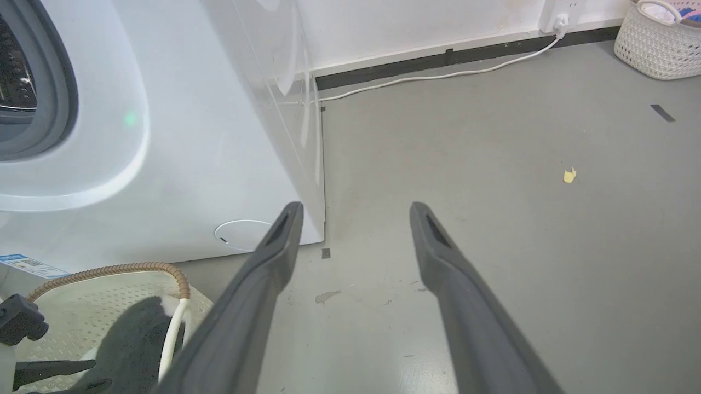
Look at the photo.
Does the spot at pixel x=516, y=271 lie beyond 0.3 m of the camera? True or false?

true

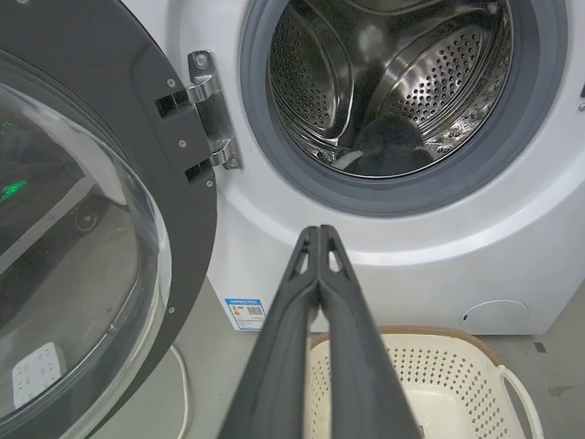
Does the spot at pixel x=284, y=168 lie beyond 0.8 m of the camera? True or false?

false

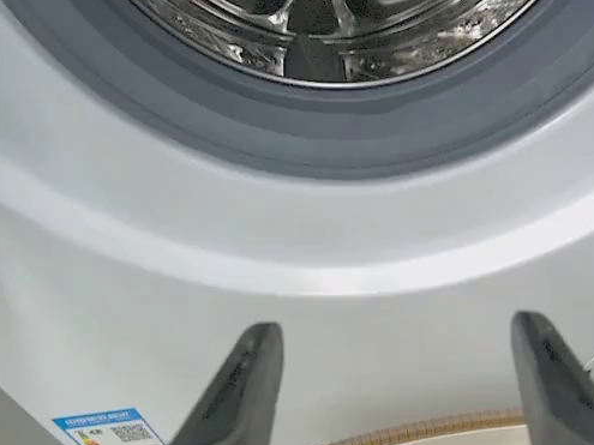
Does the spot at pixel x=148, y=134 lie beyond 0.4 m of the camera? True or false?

false

